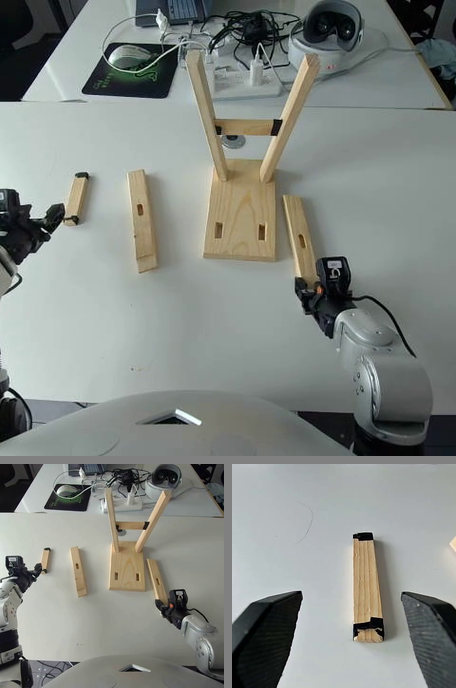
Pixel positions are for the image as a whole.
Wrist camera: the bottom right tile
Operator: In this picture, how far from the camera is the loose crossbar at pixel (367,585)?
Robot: 152 mm
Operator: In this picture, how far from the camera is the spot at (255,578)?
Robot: 179 mm
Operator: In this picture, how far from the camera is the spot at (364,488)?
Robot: 302 mm
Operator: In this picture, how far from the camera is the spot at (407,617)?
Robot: 87 mm
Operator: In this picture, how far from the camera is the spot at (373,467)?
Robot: 365 mm
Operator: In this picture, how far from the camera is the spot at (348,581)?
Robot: 169 mm
